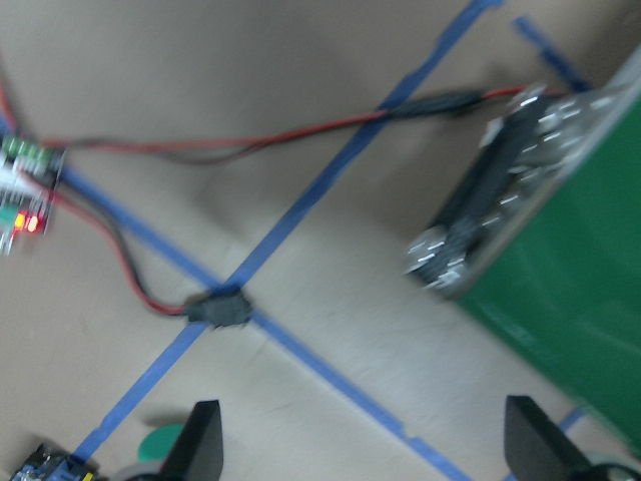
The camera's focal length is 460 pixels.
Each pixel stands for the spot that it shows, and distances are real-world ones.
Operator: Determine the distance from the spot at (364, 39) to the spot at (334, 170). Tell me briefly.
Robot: Around 76 millimeters.
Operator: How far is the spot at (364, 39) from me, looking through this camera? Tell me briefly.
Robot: Roughly 265 millimeters.
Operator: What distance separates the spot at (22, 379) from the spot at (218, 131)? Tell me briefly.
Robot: I'd say 194 millimeters.
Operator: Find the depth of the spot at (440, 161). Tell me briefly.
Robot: Close to 282 millimeters.
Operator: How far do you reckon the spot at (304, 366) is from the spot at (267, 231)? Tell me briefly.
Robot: Best guess: 91 millimeters.
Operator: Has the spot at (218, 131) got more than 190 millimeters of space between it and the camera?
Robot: yes
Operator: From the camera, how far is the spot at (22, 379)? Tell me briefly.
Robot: Maybe 284 millimeters.
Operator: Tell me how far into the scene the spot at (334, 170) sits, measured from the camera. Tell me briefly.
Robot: That's 278 millimeters.
